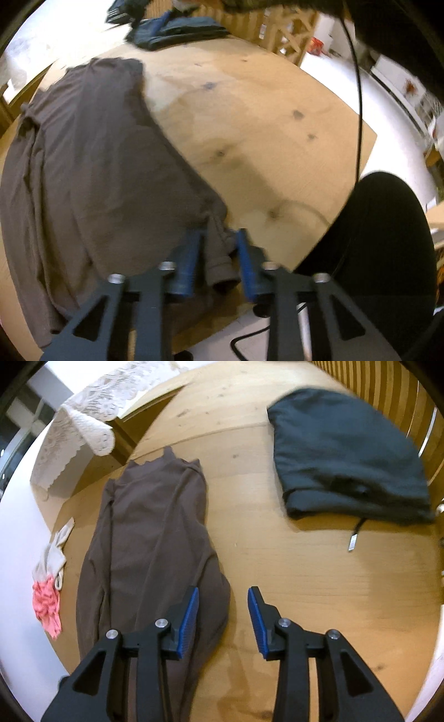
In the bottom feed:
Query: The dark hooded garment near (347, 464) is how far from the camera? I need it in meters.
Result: I'd estimate 0.171 meters.
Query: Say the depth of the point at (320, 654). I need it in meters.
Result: Looks like 0.063 meters.
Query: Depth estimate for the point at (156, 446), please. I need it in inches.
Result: Maybe 16.3 inches.
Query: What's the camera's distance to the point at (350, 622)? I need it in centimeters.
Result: The camera is 14.2 centimeters from the point at (350, 622).
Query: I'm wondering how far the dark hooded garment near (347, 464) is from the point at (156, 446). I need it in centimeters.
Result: It comes to 47.5 centimeters.
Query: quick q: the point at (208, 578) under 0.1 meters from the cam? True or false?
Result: False.
